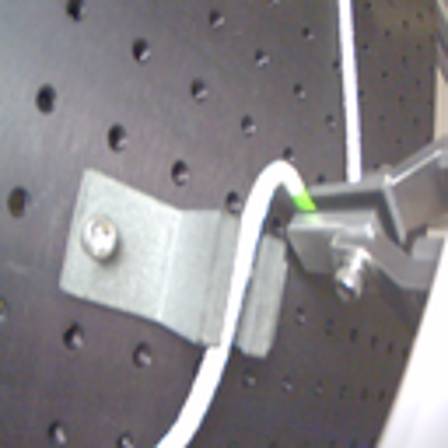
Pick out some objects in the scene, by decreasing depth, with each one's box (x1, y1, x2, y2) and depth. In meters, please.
white cable: [340, 0, 360, 182]; 0.181 m
metal bracket: [60, 172, 287, 357]; 0.111 m
silver screw: [80, 217, 119, 262]; 0.102 m

